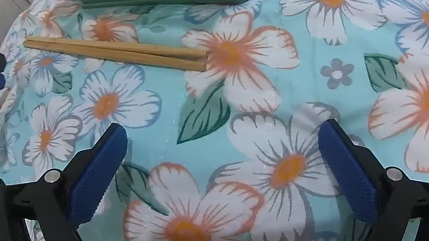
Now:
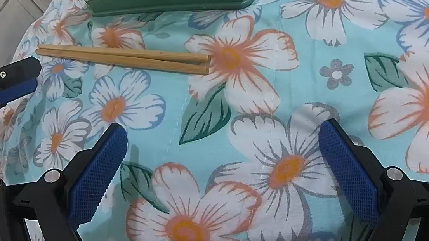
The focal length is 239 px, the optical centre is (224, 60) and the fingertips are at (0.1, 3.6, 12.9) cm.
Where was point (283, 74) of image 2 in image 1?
[284, 73]
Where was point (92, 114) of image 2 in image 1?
[84, 111]
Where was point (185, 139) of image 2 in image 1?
[183, 138]
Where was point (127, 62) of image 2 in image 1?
[120, 56]
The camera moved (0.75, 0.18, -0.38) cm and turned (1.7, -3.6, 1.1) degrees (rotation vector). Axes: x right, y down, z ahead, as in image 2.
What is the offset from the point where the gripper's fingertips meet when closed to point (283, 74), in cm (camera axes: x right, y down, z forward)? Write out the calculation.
In image 1: (284, 73)
Lens distortion: small
With the camera's turn undone = (284, 73) rotated by (-1.7, 3.6, -1.1) degrees = (301, 79)
Disparity in x = 301 − 283 = 18 px
Pixels from centre = 301 − 224 = 77 px
Depth = (focal length × move right − pixels from centre × move ahead) / disparity = (239 × 0.75 − 77 × (-0.38)) / 18 = (179.25 − (-29.26)) / 18 = 208.51 / 18 = 11.6 cm
Right of the camera = (x − centre x) × depth / focal length = (283 − 224) × 11.6 / 239 = 2.9 cm
Down from the camera = (y − centre y) × depth / focal length = (74 − 60) × 11.6 / 239 = 0.7 cm
From the fingertips = (right, down, depth) − fingertips = (2.9, 0.7, 11.6) − (0.1, 3.6, 12.9) = (2.8, -2.9, -1.3) cm
Between the fingers? no
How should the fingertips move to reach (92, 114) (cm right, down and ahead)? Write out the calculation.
In image 1: (84, 111)
Lens distortion: too large to triangulate
Depth by eye ≈ 14.0 cm
Right of the camera ≈ -8.9 cm
Down from the camera ≈ 3.7 cm
From the fingertips = (right, down, depth) − fingertips = (-8.9, 3.7, 14.0) − (0.1, 3.6, 12.9) = (-9.0, 0.1, 1.1) cm
Between the fingers? no
